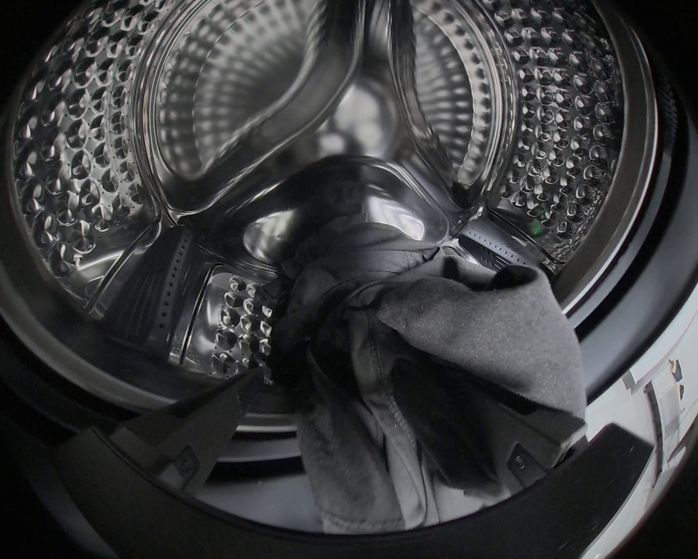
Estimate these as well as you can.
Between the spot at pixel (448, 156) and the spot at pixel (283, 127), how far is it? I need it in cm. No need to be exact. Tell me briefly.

Just about 21 cm.

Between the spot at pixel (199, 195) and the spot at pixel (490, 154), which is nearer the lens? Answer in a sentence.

The closer one is the spot at pixel (199, 195).

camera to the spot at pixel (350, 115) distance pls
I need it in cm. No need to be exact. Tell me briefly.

Roughly 15 cm from the viewpoint.

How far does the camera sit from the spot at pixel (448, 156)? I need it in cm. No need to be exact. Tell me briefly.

About 21 cm from the camera.

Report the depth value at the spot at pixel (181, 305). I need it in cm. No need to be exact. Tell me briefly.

Somewhere near 15 cm.

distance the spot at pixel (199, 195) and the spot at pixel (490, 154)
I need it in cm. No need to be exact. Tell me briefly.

Roughly 43 cm in a straight line.

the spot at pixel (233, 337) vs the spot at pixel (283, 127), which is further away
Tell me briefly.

Looks like the spot at pixel (233, 337).

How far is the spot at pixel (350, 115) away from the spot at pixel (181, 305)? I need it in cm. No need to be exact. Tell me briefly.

approx 25 cm

